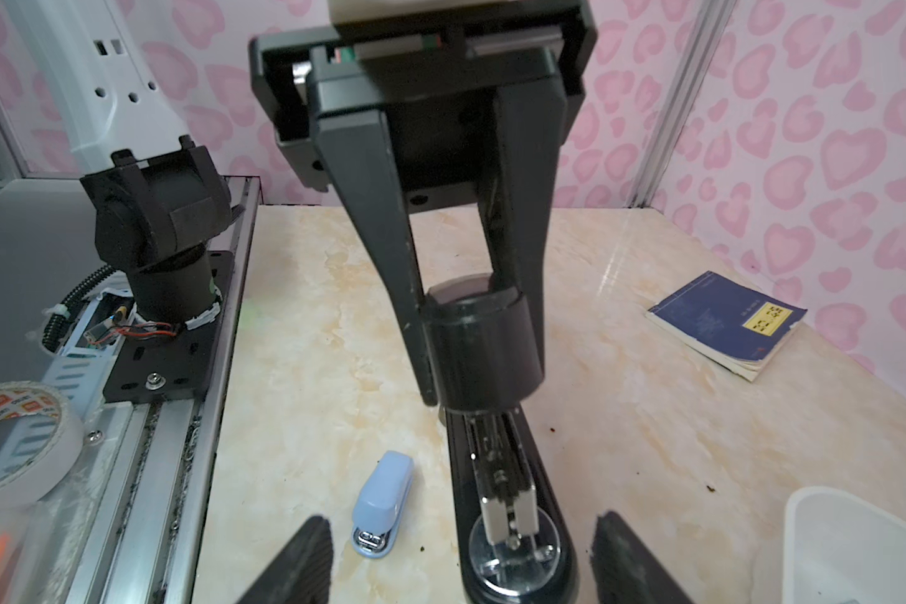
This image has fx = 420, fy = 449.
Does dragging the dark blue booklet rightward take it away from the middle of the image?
Yes

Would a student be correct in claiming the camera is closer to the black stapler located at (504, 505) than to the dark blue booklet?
Yes

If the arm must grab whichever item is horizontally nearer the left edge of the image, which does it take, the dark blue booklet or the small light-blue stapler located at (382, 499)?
The small light-blue stapler

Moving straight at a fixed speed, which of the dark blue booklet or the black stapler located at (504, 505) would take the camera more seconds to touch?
The dark blue booklet

